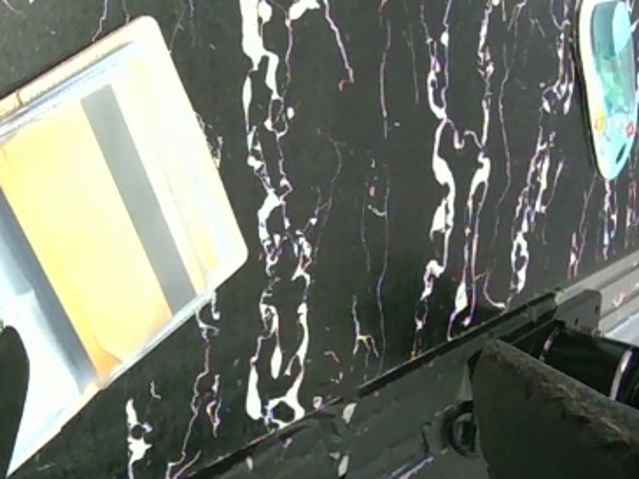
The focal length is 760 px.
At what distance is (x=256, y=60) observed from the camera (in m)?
0.299

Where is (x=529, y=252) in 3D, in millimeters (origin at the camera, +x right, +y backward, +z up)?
(143, -533, -9)

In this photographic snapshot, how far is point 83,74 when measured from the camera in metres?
0.231

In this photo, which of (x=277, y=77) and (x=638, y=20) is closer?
(x=277, y=77)

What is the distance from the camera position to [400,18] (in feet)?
1.202

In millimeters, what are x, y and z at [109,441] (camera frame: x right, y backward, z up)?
(-78, -274, -75)

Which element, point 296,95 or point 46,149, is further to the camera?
point 296,95

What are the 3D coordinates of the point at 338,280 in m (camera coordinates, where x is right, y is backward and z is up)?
(0.008, -0.367, -0.020)

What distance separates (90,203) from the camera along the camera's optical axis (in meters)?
0.232

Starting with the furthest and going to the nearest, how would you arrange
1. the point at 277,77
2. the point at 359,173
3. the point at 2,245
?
the point at 359,173, the point at 277,77, the point at 2,245

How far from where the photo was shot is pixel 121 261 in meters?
0.242

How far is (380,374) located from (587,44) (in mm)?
281

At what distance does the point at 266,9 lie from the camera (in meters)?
0.297

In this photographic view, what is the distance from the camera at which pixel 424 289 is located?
431 mm

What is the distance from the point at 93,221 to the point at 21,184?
26 mm

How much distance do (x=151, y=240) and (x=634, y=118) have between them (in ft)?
1.647

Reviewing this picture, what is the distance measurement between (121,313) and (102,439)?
0.186 feet

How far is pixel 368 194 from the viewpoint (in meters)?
0.373

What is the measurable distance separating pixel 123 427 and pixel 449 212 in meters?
0.232

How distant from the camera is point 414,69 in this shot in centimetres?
38.3

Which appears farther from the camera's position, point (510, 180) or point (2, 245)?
point (510, 180)

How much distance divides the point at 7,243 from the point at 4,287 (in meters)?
0.013

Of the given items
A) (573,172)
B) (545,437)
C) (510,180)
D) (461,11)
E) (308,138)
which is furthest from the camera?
(573,172)
